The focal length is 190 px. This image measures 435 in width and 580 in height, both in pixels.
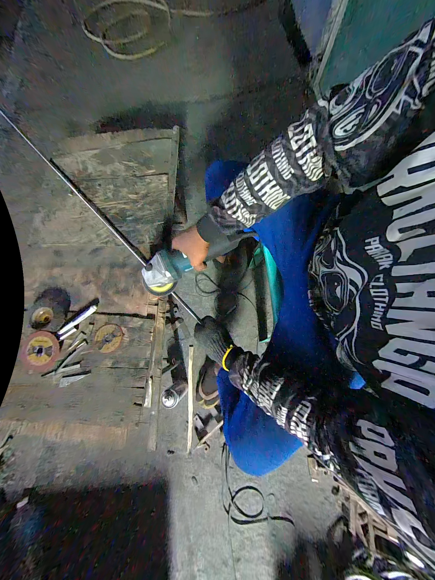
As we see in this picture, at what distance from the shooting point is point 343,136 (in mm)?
215

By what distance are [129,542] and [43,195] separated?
1135 mm

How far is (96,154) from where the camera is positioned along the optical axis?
0.632 metres

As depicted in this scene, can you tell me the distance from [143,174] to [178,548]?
1.263 m

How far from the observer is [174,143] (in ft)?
2.071

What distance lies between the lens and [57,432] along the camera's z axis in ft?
1.328

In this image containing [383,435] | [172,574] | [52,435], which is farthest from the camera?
[172,574]

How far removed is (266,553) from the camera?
2.153 feet

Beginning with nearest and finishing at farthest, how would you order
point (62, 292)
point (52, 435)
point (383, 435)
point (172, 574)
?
point (383, 435)
point (52, 435)
point (62, 292)
point (172, 574)

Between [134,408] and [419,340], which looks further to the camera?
[134,408]

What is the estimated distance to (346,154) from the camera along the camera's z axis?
22.4cm

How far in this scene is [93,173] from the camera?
613mm

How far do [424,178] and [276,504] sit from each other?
1.030 metres

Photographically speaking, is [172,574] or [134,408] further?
[172,574]

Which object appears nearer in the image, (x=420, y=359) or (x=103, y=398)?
(x=420, y=359)

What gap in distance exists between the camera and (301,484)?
715 mm

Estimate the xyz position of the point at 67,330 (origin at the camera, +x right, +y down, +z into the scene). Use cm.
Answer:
(-37.0, 10.0, 47.6)

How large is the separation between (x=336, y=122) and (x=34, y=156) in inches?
34.05

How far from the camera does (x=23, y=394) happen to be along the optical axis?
0.427m

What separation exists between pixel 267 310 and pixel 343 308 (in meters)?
0.561

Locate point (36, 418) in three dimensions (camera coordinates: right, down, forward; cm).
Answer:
(-39.0, 27.7, 41.4)

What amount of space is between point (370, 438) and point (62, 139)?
104.4 cm

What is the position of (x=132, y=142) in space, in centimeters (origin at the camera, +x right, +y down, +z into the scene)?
(-28.5, -49.7, 64.7)
